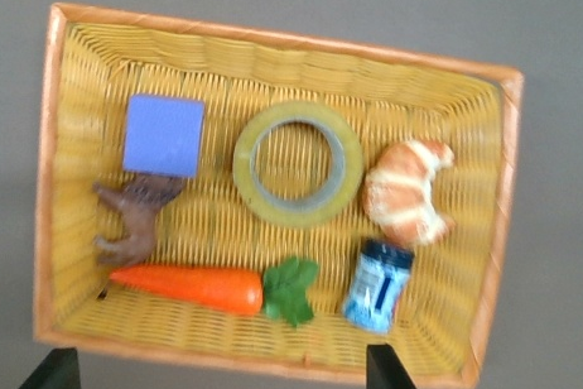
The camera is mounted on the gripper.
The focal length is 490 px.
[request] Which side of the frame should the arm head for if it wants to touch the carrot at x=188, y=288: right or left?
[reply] Left.
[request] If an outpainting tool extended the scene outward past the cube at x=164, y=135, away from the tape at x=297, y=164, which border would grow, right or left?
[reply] Left.
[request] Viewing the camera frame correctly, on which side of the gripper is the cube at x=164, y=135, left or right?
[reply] Left.
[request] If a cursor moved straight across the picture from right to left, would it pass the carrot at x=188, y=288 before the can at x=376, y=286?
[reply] No.
